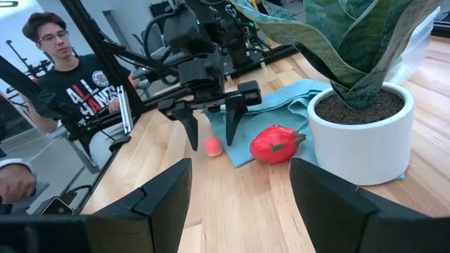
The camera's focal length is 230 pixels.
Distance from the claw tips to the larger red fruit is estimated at 194 mm.
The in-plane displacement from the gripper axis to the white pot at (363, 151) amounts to 122 mm right and 41 mm down.
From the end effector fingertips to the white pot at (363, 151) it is 161 mm.
